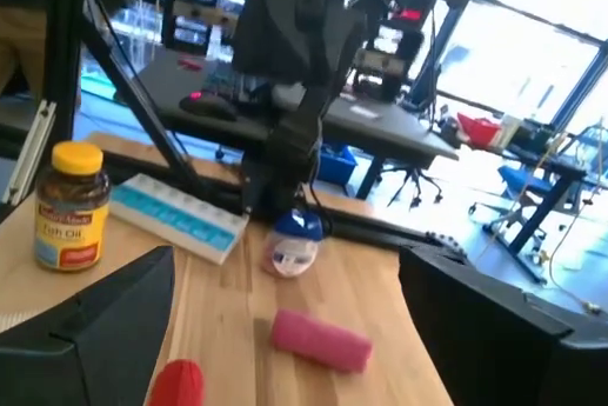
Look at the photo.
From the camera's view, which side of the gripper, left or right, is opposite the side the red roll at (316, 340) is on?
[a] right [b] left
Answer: [b]
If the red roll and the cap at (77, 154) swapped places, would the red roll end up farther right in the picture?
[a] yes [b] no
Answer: [b]
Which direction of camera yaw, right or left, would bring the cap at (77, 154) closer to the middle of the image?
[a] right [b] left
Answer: [b]
